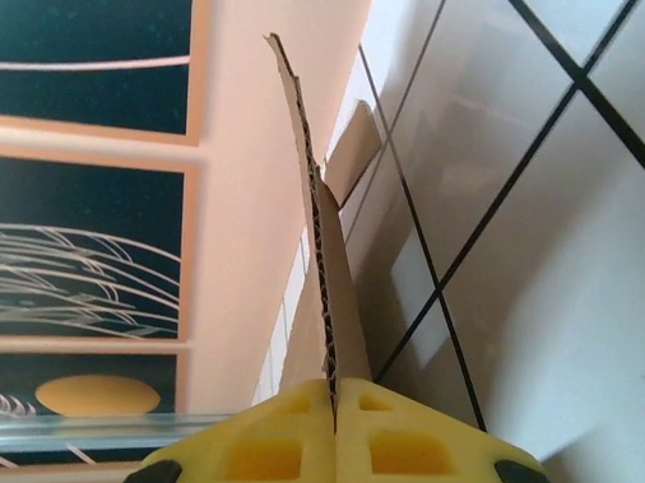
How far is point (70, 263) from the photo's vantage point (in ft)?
1.769

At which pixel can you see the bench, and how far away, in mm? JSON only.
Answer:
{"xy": [580, 231], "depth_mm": 132}

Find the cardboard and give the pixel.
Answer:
[332,293]

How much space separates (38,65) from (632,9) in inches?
15.04

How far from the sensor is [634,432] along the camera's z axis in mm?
114

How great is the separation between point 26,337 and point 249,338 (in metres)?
0.282

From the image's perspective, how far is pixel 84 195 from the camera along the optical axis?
467 millimetres

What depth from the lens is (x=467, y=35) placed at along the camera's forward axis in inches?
7.64

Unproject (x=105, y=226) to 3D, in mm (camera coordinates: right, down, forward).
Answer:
(-217, -15, 502)

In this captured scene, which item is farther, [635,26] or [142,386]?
[142,386]

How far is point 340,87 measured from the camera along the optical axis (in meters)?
0.393

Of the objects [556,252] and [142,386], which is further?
[142,386]

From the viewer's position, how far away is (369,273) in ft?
0.946

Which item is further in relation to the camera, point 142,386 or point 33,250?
point 142,386

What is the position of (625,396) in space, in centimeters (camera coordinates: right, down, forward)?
(7.0, 3.6, 11.6)

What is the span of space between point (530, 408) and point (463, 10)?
0.494ft

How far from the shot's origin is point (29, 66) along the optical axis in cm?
36.3

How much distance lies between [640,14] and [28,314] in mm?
663

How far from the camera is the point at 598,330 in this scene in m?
0.125
